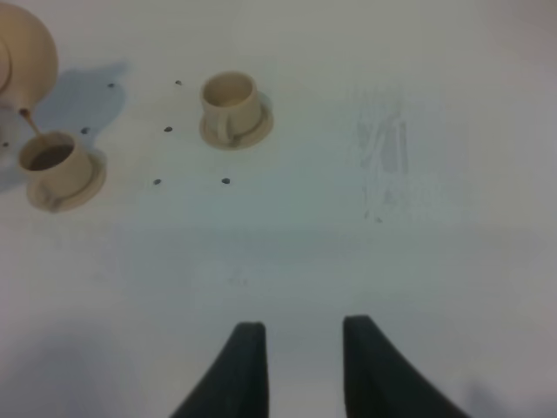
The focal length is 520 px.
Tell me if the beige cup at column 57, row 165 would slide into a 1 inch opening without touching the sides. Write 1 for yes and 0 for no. 0
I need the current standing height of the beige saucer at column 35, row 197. It stands 1.2 inches high.
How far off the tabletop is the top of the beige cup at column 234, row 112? Its top is 1.7 inches up.
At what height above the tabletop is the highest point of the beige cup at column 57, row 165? Its top is 1.8 inches up.
